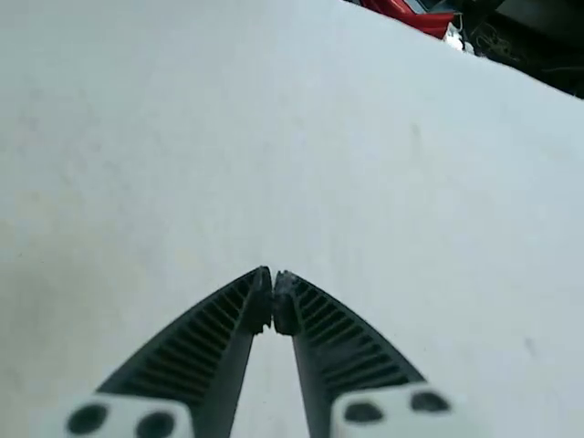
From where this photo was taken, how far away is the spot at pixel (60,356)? Close to 21.0cm.
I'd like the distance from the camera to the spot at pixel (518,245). It's about 36.0cm away.
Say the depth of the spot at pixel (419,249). 32.0cm.
